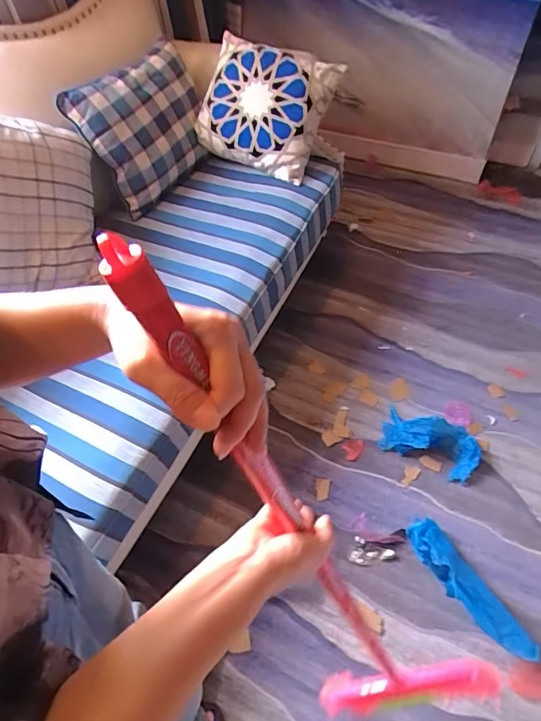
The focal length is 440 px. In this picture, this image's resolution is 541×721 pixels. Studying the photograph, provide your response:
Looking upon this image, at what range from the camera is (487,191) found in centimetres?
201.9

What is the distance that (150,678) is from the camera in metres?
0.299

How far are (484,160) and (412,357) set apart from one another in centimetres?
121.6

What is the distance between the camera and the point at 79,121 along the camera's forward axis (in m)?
1.199

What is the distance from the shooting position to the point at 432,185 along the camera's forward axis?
208.0 cm

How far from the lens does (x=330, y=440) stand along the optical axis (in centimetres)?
136.9

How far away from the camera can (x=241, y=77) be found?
133.9cm

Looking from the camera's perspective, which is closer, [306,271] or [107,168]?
[107,168]

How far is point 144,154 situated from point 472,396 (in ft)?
4.188

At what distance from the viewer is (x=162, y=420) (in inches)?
39.03

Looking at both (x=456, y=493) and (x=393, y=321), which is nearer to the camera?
(x=456, y=493)

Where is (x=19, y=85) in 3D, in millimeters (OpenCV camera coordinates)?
(-708, -778, 1235)

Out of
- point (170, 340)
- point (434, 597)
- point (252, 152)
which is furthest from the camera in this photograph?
point (252, 152)

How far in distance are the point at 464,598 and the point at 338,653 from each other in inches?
12.82

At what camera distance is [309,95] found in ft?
4.527

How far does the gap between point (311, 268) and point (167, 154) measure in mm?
685

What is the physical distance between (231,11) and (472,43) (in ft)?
3.316

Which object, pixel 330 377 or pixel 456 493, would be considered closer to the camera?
pixel 456 493

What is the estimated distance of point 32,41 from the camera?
1.247 metres

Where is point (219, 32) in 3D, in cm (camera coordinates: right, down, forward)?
(-18.5, -118.9, 158.3)

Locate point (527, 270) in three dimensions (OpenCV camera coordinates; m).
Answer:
(1.006, -0.352, 1.710)

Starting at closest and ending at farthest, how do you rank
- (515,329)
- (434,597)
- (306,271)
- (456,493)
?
1. (434,597)
2. (456,493)
3. (515,329)
4. (306,271)

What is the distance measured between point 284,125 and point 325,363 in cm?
77.0
